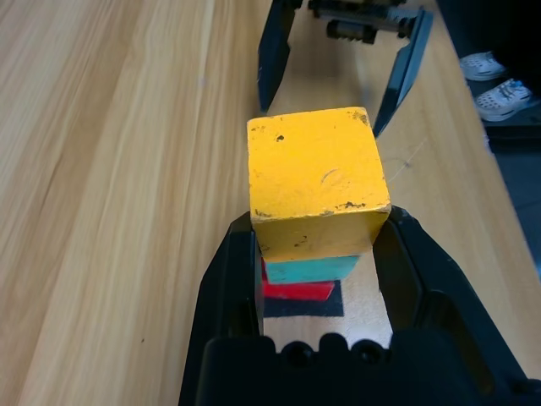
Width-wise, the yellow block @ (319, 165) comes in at 4.1 centimetres.
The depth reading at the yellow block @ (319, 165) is 10.5 centimetres.
